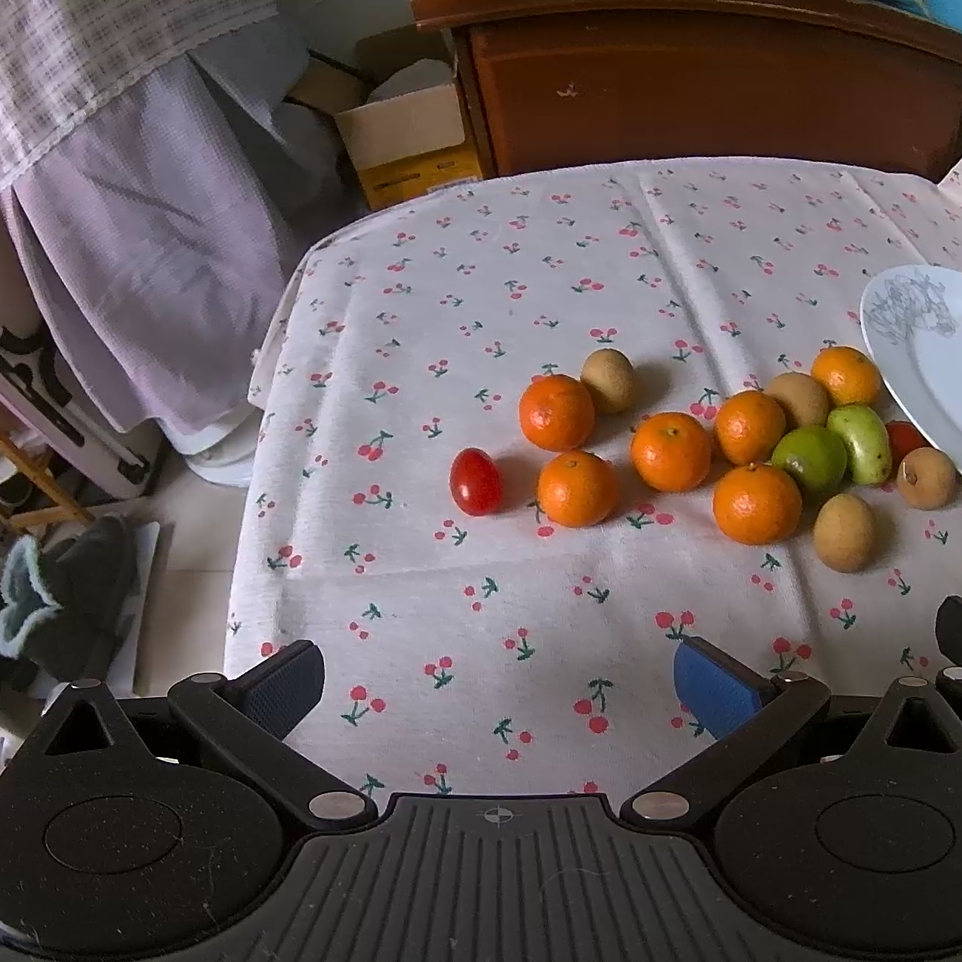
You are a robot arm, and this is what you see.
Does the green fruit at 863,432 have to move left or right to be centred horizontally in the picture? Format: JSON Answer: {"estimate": "left"}
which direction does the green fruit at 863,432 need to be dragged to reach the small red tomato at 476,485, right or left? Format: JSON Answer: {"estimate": "left"}
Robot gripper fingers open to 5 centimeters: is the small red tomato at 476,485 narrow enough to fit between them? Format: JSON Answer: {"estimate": true}
